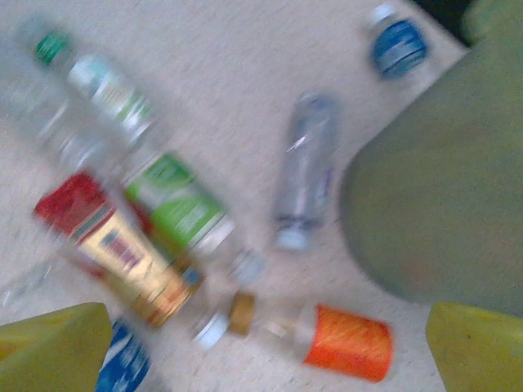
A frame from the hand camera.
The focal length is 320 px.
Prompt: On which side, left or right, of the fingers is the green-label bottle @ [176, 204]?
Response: left

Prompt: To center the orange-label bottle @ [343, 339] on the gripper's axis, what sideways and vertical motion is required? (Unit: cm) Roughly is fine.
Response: right by 7 and down by 16

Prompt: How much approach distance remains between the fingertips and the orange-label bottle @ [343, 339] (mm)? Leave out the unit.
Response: 128

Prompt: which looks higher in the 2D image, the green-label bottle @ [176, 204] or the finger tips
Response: The green-label bottle @ [176, 204].

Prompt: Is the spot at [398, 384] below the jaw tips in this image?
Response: Yes.

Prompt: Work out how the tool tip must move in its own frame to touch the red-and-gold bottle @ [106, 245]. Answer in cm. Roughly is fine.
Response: left by 12, down by 7 and forward by 14

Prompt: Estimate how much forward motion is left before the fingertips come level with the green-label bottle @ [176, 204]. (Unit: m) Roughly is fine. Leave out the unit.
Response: 0.18

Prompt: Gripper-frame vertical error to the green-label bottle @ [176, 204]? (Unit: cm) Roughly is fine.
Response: down by 5

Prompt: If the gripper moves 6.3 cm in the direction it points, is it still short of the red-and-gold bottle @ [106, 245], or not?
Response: Yes.

